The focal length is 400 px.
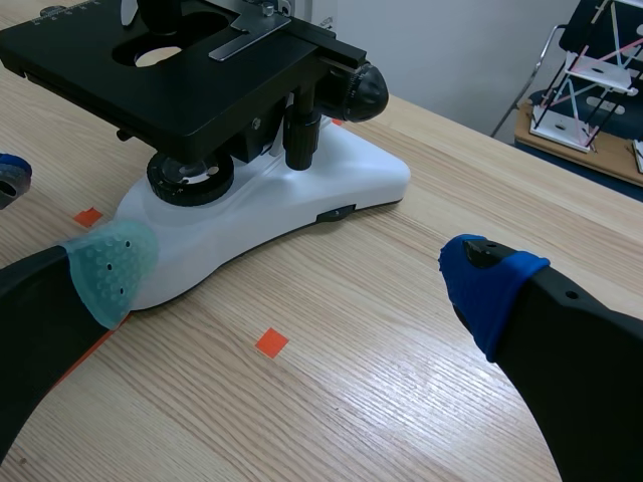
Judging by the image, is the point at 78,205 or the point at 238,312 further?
the point at 78,205

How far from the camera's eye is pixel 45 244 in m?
0.34

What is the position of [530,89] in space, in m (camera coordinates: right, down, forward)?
(0.673, -0.495, 1.291)

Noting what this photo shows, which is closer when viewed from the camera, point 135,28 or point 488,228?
point 135,28

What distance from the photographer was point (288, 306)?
1.092 feet

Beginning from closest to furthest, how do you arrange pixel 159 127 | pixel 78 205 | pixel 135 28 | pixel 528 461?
pixel 159 127, pixel 135 28, pixel 528 461, pixel 78 205

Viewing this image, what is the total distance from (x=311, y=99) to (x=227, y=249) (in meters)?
0.14

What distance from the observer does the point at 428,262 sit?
0.38 metres

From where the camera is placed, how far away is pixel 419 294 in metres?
0.35

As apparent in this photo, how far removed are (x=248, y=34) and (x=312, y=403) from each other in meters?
0.25

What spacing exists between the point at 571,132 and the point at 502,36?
14.79 inches

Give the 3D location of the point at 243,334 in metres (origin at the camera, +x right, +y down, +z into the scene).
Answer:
(-0.067, 0.077, 0.314)

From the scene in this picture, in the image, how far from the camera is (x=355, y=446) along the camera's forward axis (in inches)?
10.72

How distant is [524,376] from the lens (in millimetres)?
88

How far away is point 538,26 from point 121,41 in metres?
1.30

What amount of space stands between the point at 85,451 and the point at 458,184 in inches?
16.39

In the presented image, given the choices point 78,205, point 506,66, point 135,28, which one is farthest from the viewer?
point 506,66

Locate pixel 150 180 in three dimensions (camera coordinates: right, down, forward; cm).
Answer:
(-13.3, -4.4, 29.3)

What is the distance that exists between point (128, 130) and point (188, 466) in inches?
8.37

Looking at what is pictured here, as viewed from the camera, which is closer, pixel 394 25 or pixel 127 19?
pixel 127 19

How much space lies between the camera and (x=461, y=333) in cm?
33.4

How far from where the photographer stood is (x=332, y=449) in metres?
0.27

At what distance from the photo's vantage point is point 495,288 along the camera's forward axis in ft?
0.31
